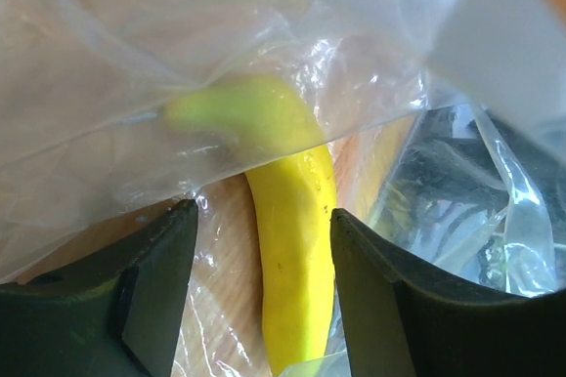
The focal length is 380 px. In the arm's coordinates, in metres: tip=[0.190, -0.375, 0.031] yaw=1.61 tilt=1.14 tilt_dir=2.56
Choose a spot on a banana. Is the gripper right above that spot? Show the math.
Banana: at (299, 278)
Where the gripper would land: (216, 205)
Gap right in the image: about 0.024 m
Gap up in the image: about -0.032 m
Image right, in the arm's axes = (cos(yaw), sin(yaw)) = (cos(1.61), sin(1.61)) = (-0.039, 0.999)
Image up, in the arm's axes = (-sin(yaw), cos(yaw)) = (-0.999, -0.039)
Move = gap right * image right + gap up * image up = 0.024 * (-0.039, 0.999) + (-0.032) * (-0.999, -0.039) = (0.031, 0.025) m
New position = tip + move = (0.190, -0.375) + (0.031, 0.025) = (0.221, -0.350) m
Distance to move = sqrt(0.031^2 + 0.025^2) = 0.040 m
Lined up (within 0.02 m)? 0.040 >= 0.02, so no
